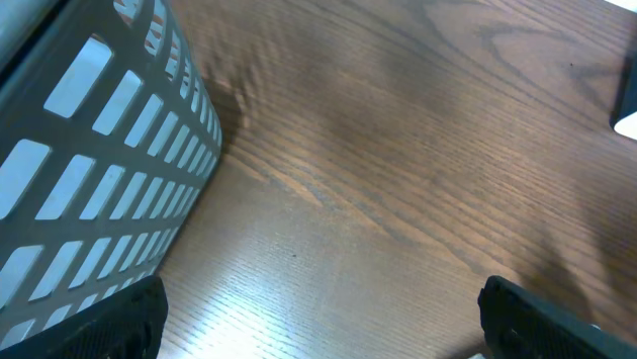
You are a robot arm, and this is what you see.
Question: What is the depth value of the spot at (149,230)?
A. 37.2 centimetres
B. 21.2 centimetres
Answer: B.

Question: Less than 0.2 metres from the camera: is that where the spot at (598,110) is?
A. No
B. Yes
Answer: A.

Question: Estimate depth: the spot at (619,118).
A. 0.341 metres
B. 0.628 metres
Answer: A.

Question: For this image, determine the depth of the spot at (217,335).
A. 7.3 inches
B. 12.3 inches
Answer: B.

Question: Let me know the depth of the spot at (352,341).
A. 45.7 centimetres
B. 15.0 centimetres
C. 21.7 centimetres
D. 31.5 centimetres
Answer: D.

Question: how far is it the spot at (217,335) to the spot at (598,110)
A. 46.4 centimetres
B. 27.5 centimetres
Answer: A.

